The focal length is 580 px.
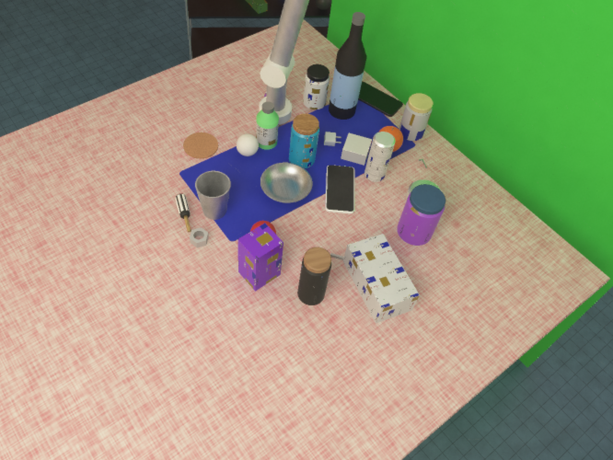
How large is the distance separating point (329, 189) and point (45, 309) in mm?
702

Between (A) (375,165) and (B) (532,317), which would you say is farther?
(A) (375,165)

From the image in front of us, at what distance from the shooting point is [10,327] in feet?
3.840

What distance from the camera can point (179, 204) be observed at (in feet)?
4.463

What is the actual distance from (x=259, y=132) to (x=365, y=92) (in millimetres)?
374

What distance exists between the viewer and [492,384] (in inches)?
78.15

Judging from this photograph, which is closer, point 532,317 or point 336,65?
point 532,317

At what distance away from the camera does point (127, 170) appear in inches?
56.40

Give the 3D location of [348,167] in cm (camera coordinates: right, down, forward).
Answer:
(10.7, -15.9, 148.6)

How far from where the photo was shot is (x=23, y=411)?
107.8cm

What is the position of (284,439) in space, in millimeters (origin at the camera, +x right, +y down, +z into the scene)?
(-41, 395, 1092)

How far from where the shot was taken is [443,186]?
4.891 ft

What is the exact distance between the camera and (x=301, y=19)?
1.317 metres

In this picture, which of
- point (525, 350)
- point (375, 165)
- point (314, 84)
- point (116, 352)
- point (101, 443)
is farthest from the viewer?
point (314, 84)

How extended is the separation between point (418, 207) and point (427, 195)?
0.136 feet

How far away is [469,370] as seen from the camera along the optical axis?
3.956 feet

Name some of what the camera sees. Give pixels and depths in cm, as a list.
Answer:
- jar (416,117): 149.6 cm
- box (380,278): 123.3 cm
- bottle (349,72): 146.5 cm

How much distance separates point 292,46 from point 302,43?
42.3 cm
